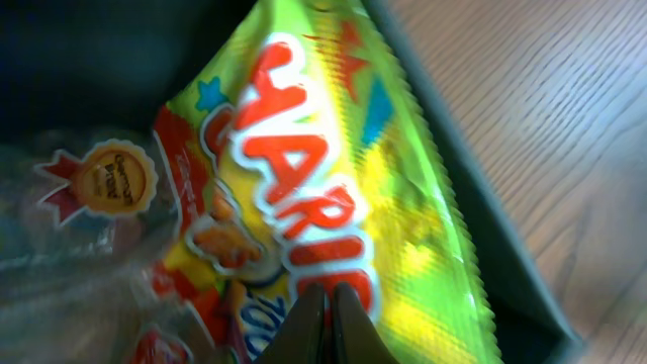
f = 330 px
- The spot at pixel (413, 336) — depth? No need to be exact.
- 88 millimetres
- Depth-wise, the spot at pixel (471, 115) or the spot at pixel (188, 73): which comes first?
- The spot at pixel (188, 73)
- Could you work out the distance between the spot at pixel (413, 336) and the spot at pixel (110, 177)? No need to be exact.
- 106 millimetres
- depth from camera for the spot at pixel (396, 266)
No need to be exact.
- 93 millimetres
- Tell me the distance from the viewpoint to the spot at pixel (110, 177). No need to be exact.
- 108 millimetres
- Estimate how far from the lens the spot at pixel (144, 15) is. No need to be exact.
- 123 millimetres
